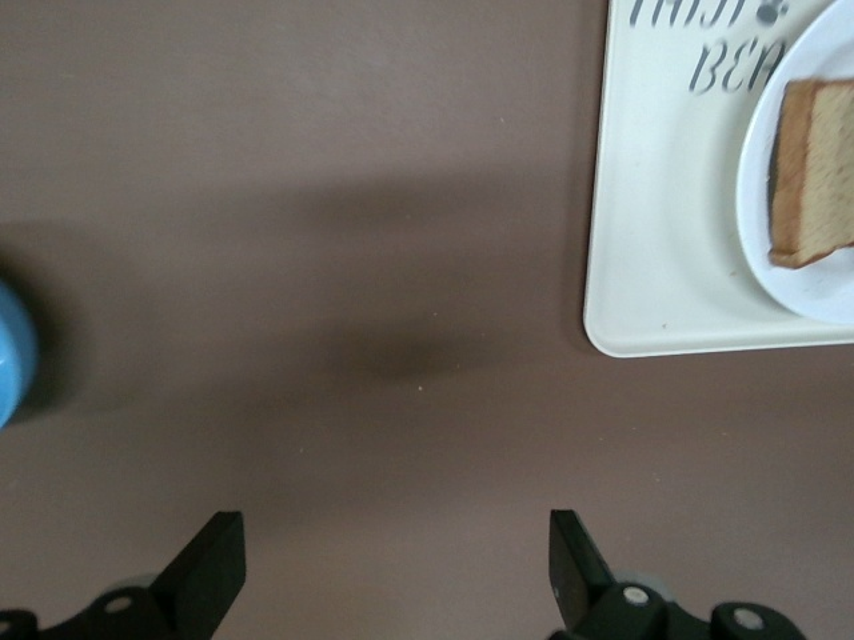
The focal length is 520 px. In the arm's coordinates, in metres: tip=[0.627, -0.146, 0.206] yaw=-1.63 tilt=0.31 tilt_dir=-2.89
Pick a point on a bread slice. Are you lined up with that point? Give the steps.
Bread slice: pixel (814, 156)
Where the gripper would land: (385, 304)
Offset right in the image ≈ 0.270 m
Offset up in the image ≈ 0.093 m
Image right, in the arm's axes = (cos(yaw), sin(yaw)) = (cos(-1.63), sin(-1.63)) = (-0.059, -0.998)
Image up, in the arm's axes = (-sin(yaw), cos(yaw)) = (0.998, -0.059)
Move = offset right × image right + offset up × image up = 0.270 × (-0.059, -0.998) + 0.093 × (0.998, -0.059) = (0.077, -0.275) m
Target = tip + move = (0.627, -0.146) + (0.077, -0.275) = (0.704, -0.421) m
Length of the move = √(0.077² + (-0.275)²) = 0.286 m
Lined up (within 0.02 m)? 0.286 ≥ 0.02, so no
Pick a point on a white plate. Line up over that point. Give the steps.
White plate: pixel (817, 292)
Where the gripper would land: (385, 304)
Offset right in the image ≈ 0.312 m
Offset up in the image ≈ -0.004 m
Image right, in the arm's axes = (cos(yaw), sin(yaw)) = (cos(-1.63), sin(-1.63)) = (-0.059, -0.998)
Image up, in the arm's axes = (-sin(yaw), cos(yaw)) = (0.998, -0.059)
Move = offset right × image right + offset up × image up = 0.312 × (-0.059, -0.998) + (-0.004) × (0.998, -0.059) = (-0.022, -0.311) m
Target = tip + move = (0.627, -0.146) + (-0.022, -0.311) = (0.605, -0.457) m
Length of the move = √((-0.022)² + (-0.311)²) = 0.312 m
Lined up before the move (within 0.02 m)? 0.312 ≥ 0.02, so no
